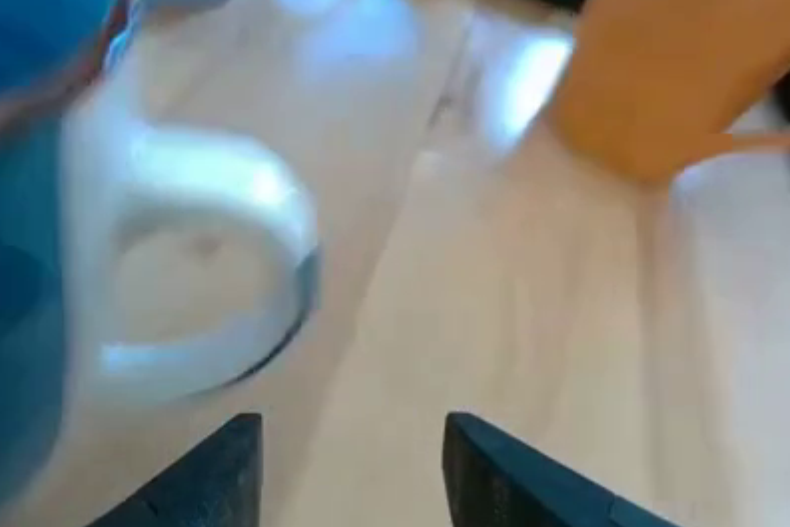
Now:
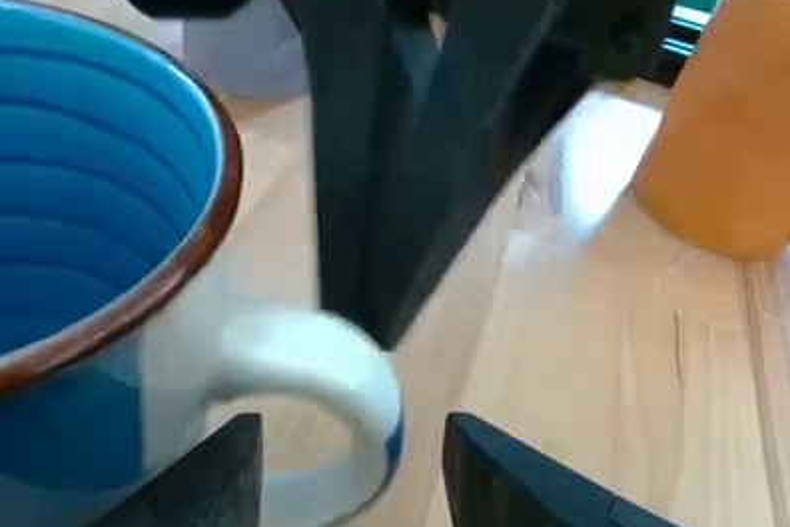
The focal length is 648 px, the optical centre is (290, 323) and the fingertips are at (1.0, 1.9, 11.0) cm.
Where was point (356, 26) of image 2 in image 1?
out of view
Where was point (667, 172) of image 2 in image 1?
[576, 97]
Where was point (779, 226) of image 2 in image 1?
[675, 151]
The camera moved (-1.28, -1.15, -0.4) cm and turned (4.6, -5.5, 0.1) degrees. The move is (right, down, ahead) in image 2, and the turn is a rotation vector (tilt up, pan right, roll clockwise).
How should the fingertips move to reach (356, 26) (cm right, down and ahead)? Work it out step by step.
Match in image 1: out of view, so can't triangulate
Depth by eye: about 10.8 cm
Right of the camera = (x - centre x) * depth / focal length = (356 - 290) * 10.8 / 648 = 1.1 cm
Down from the camera = (y - centre y) * depth / focal length = (26 - 323) * 10.8 / 648 = -5.0 cm
Offset = (right, down, depth) - fingertips = (1.1, -5.0, 10.8) - (1.0, 1.9, 11.0) = (0.1, -6.9, -0.2) cm
Between the fingers? no
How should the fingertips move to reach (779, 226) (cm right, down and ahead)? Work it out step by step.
Match in image 1: (675, 151)
Lens distortion: small
Corrected for the turn = (675, 151) rotated by (-4.6, 5.5, -0.1) degrees = (756, 196)
Parallax in y = 196 - 226 = -30 px
Pixels from centre = 196 - 323 = -127 px
Depth = (focal length * move down - pixels from centre * move ahead) / parallax = (648 * (-1.15) - (-127) * (-0.4)) / (-30) = (-745.2 - 50.8) / (-30) = -796 / (-30) = 26.5 cm
Right of the camera: about 20.3 cm
Down from the camera: about -4.0 cm
Offset = (right, down, depth) - fingertips = (20.3, -4.0, 26.5) - (1.0, 1.9, 11.0) = (19.3, -5.9, 15.5) cm
Between the fingers? no
